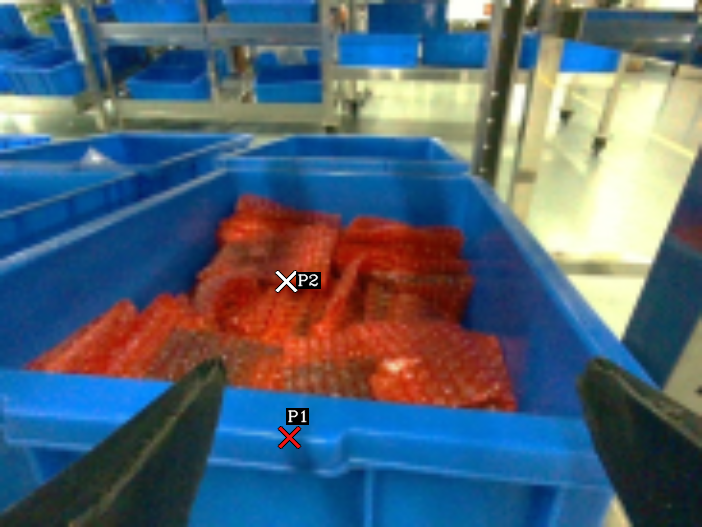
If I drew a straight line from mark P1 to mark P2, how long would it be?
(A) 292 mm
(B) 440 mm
A
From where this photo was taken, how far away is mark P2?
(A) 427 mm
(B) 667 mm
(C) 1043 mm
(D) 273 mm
A
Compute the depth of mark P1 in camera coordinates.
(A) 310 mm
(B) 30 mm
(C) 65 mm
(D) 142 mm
D
